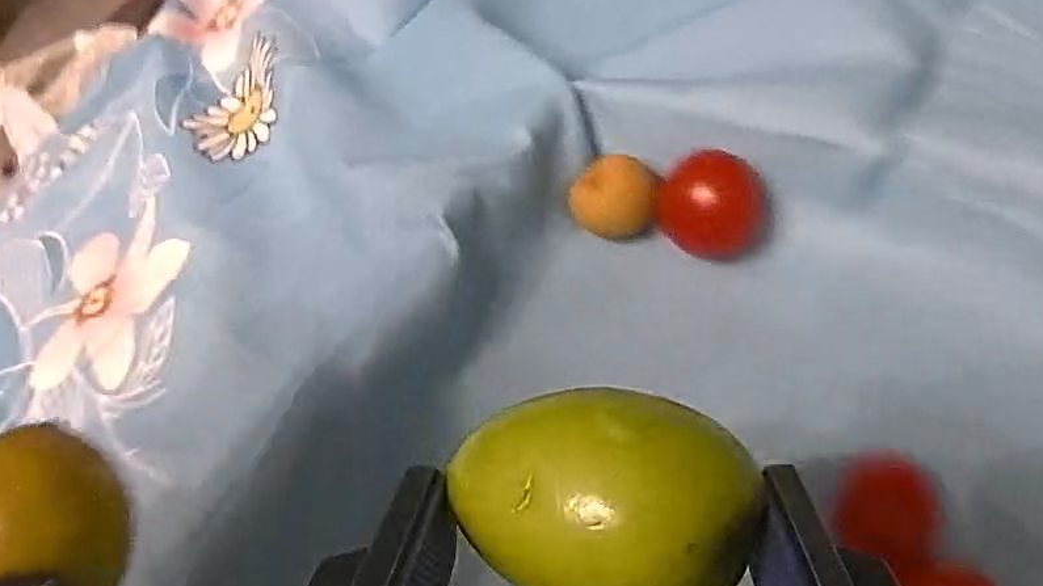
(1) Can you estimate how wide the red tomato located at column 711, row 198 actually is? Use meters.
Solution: Looks like 0.033m.
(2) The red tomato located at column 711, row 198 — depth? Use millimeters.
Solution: It's about 233mm away.
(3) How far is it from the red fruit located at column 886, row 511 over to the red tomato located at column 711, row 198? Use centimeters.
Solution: I get 10.4cm.
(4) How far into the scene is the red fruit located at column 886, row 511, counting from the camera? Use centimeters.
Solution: Depth: 16.9cm.
